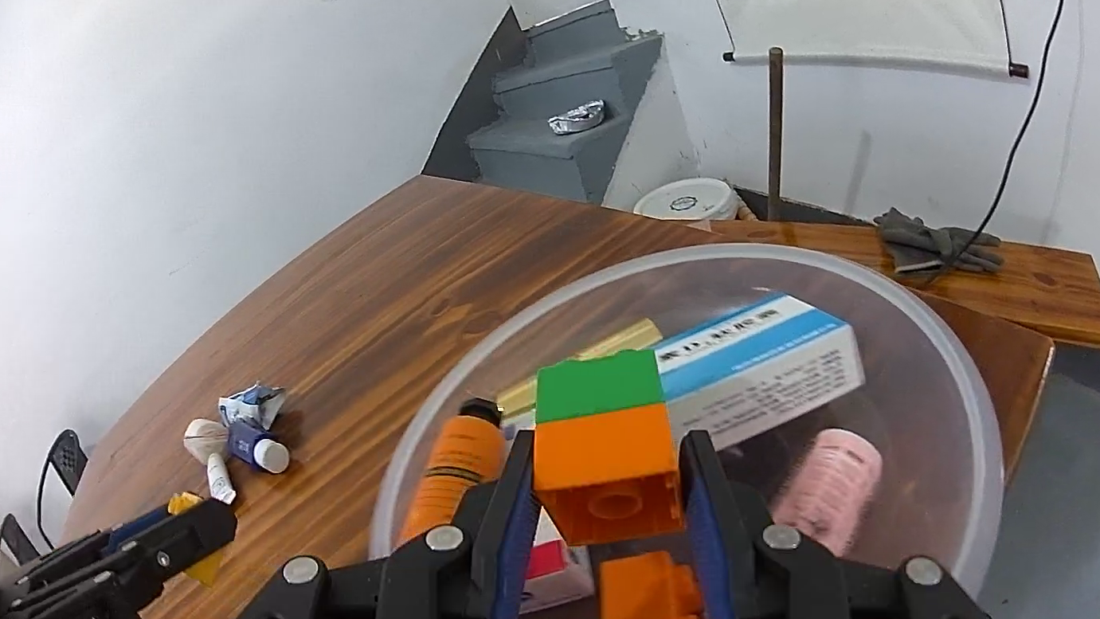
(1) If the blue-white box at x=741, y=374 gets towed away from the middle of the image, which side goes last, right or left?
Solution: Left
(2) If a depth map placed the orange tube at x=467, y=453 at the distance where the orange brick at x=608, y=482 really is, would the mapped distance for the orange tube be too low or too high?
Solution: Too low
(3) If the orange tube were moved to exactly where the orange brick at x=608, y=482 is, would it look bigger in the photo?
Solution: Yes
